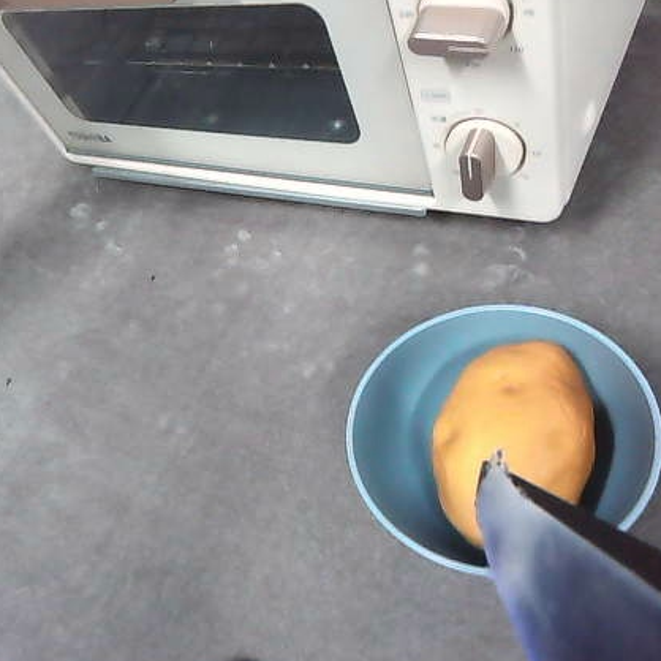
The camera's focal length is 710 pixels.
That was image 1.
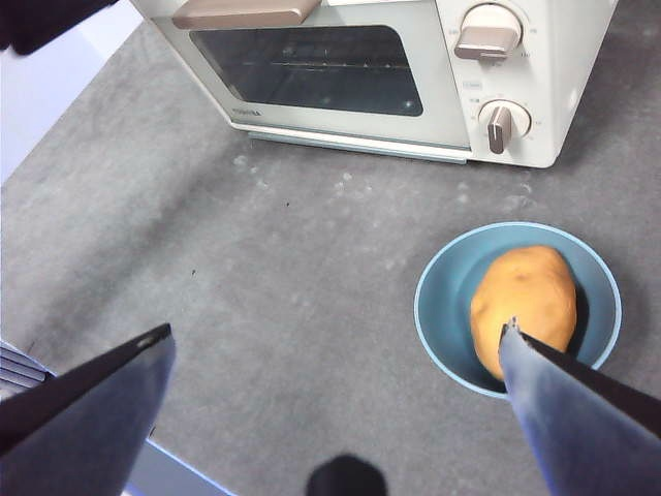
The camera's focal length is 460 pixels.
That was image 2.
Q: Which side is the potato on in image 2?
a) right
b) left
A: a
